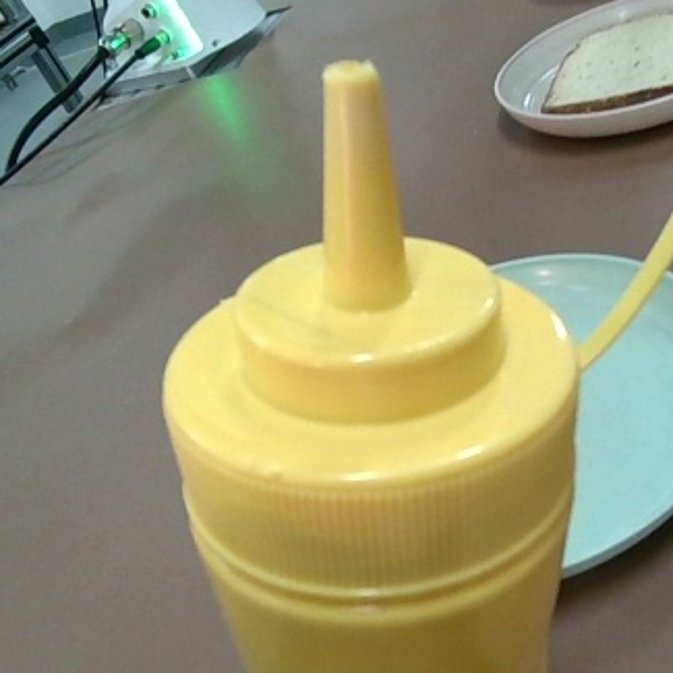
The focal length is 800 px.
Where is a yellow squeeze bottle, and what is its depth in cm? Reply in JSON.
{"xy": [371, 406], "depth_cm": 9.2}
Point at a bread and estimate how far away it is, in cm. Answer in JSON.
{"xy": [642, 59], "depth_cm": 56.0}
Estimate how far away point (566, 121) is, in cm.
51.8
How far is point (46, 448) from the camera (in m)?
0.477
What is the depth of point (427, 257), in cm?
11.1
